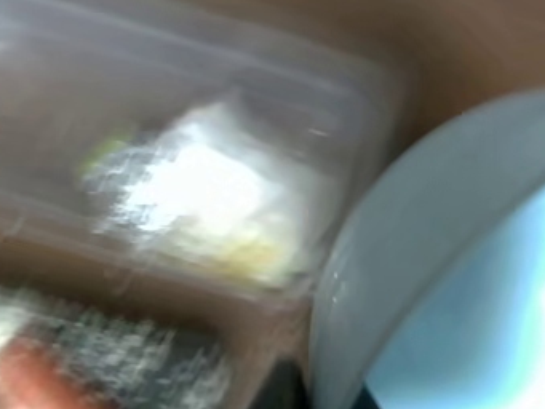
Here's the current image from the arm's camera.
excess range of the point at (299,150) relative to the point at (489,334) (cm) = 24.5
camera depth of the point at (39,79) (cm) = 39.9
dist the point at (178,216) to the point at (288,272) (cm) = 8.2
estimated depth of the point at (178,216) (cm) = 34.7
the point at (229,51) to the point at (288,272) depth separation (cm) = 5.9
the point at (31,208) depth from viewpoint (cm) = 37.0
